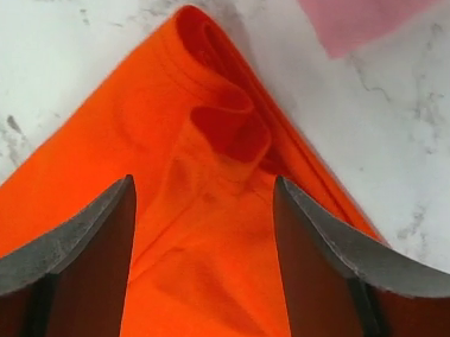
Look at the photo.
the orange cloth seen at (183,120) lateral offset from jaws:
9 millimeters left.
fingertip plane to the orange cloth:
54 millimeters.
